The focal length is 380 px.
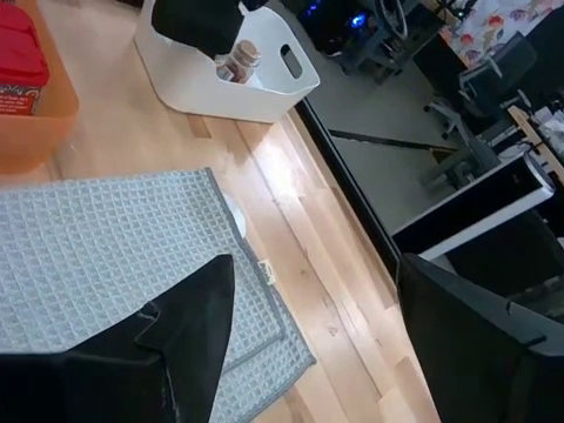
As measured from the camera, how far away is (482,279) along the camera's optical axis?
2445mm

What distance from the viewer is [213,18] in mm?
286

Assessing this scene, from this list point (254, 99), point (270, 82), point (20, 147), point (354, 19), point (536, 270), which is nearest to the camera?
point (20, 147)

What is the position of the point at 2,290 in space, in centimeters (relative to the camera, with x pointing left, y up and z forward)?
(16.5, -4.7, 22.8)

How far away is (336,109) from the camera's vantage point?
282.5cm

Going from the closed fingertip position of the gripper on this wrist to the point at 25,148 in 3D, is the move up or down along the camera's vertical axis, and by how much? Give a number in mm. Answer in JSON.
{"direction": "up", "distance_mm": 59}

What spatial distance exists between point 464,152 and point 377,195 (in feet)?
3.580

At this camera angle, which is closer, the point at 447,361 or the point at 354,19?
the point at 447,361

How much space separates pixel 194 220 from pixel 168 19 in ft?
0.531

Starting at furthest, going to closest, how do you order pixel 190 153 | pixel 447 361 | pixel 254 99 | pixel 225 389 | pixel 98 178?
1. pixel 254 99
2. pixel 190 153
3. pixel 98 178
4. pixel 225 389
5. pixel 447 361

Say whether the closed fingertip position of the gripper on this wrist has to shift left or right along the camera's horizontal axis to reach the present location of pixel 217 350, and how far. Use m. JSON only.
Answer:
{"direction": "left", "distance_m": 0.027}

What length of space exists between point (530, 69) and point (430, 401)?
4.161 m

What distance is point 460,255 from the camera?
2519 millimetres

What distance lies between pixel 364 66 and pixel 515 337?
3.900 m

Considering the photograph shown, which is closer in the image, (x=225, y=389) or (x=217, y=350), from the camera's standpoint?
(x=217, y=350)

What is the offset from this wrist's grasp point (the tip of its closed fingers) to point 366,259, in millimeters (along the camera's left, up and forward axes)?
(-94, -42, 376)

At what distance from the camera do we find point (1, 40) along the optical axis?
0.737 feet

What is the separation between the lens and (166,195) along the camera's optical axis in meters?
0.337

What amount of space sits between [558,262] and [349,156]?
136.9 centimetres

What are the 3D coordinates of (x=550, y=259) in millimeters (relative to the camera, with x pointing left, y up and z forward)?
(-1546, -273, 2163)

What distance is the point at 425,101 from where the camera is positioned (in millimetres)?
4475

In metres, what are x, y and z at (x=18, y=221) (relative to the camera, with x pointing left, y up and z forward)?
(0.173, -0.006, 0.252)

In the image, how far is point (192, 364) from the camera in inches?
2.73

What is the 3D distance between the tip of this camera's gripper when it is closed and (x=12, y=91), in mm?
226

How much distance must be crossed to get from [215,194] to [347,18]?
3.146 metres

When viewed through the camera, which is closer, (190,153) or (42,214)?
(42,214)

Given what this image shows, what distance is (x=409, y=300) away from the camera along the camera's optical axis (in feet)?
0.324
